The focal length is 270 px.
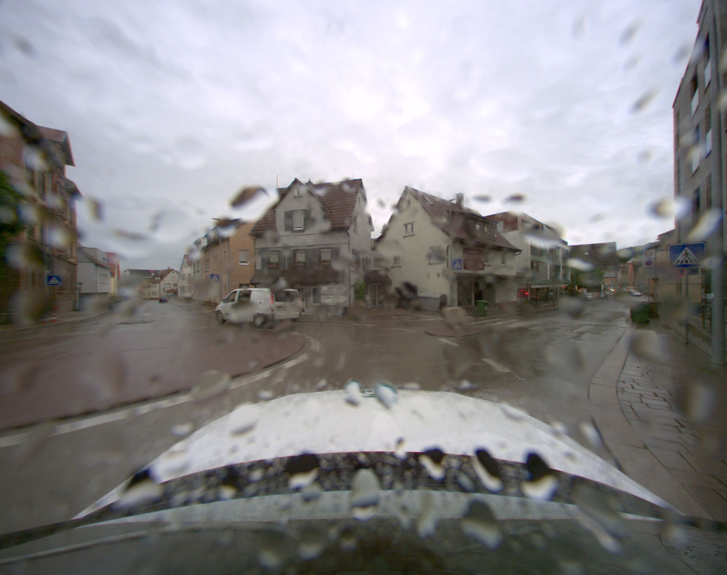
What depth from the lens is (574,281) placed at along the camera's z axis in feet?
161

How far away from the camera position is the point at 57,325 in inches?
621

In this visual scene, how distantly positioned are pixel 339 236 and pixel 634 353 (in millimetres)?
14853

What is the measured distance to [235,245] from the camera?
981 inches

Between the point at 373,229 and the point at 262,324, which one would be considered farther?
the point at 373,229

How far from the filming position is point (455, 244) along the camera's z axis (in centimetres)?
2036

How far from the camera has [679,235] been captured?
19.3 metres

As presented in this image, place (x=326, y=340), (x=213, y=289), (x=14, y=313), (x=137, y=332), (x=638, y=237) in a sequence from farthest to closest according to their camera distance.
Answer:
(x=213, y=289) → (x=14, y=313) → (x=137, y=332) → (x=638, y=237) → (x=326, y=340)

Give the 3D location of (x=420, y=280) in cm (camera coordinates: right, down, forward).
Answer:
(425, -45, 2252)

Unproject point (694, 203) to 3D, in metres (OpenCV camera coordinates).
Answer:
(19.12, -4.75, 15.94)

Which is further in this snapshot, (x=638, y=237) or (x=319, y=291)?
(x=319, y=291)

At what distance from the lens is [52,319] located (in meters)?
16.6

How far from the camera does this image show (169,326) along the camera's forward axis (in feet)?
42.0

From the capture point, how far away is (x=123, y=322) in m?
14.8

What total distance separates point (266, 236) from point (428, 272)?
12521 mm

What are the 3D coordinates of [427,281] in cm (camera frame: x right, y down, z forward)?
(472, -38, 2195)

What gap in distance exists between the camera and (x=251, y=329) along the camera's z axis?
11.4 meters

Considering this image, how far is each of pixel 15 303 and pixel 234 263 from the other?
15345 millimetres

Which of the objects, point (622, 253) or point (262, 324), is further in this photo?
point (262, 324)

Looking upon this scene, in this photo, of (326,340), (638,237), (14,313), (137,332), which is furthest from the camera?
(14,313)

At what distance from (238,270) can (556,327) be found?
96.3ft

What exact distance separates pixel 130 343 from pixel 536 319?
18.3m

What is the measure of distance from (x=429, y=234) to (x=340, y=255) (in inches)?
315
